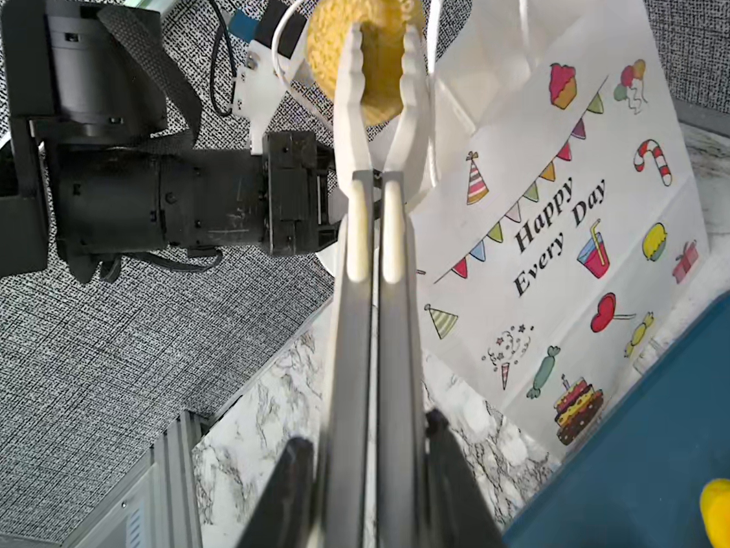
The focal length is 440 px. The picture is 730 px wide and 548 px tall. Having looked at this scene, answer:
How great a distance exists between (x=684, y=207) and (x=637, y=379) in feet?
0.447

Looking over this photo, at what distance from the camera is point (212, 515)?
0.592 meters

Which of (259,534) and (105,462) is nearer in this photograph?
(259,534)

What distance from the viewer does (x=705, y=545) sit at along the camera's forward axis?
309 mm

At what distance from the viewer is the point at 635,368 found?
37.8 centimetres

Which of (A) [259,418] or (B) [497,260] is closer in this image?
(B) [497,260]

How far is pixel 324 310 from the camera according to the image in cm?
63.9

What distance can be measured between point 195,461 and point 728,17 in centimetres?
78.6

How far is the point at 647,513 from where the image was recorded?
1.093 ft

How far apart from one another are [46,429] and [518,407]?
2.133ft

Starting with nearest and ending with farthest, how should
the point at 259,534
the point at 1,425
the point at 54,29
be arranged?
the point at 259,534 < the point at 54,29 < the point at 1,425

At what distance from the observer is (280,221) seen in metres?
0.235

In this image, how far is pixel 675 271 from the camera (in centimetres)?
35.8

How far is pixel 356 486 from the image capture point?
8.0cm

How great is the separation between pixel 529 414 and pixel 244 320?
0.470 meters

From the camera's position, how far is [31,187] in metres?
0.199

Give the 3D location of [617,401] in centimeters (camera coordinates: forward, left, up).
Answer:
(37.5, -20.8, -9.5)

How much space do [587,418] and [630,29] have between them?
27.3cm

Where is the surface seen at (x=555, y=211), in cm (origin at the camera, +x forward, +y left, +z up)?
(26.7, -11.8, 3.7)

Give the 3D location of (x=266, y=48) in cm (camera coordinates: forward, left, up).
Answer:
(24.8, 5.9, 12.7)

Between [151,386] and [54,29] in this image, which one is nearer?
[54,29]

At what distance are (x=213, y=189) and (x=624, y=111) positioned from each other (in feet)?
0.829

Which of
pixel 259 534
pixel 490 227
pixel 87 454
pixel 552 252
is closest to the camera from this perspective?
pixel 259 534
